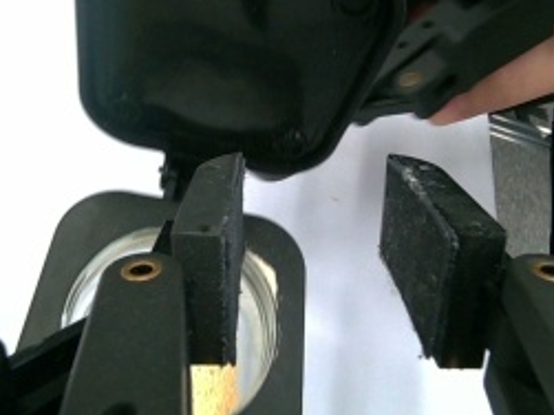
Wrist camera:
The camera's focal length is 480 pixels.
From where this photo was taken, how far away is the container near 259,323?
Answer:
141 mm
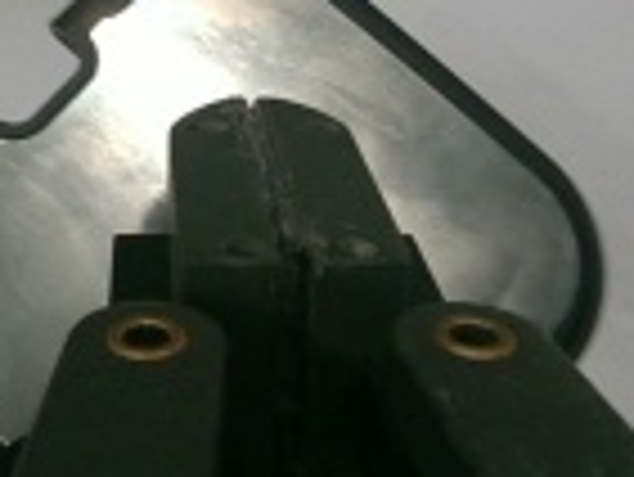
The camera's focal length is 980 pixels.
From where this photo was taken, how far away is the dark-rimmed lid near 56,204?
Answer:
241 mm
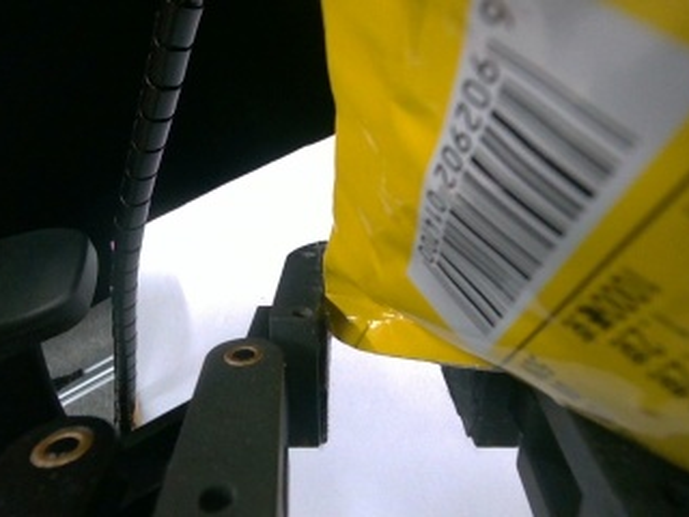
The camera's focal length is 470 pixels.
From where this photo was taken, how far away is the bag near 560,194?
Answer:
44 mm
